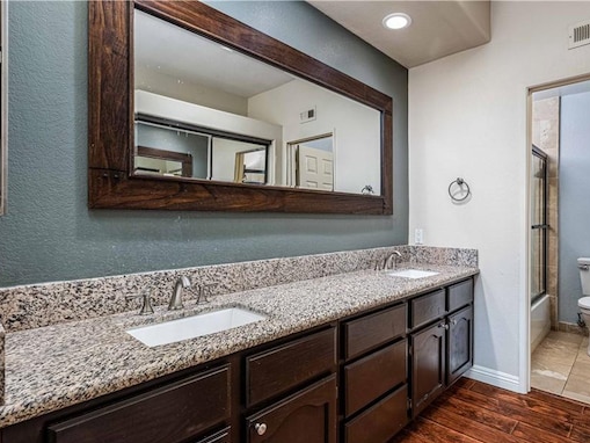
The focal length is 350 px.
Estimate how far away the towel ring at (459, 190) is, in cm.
254.9
